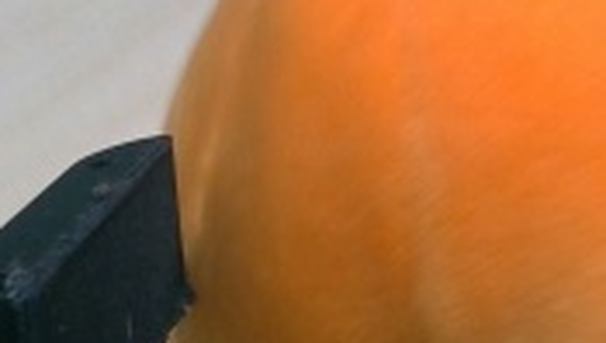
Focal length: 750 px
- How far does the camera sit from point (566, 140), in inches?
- 3.2 inches.
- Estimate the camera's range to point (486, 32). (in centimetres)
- 8.4 centimetres.
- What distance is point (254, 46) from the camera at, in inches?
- 3.8 inches.
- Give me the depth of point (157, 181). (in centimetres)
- 9.3 centimetres.
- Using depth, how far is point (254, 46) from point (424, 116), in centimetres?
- 2.4 centimetres.
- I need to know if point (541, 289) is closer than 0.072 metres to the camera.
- No.
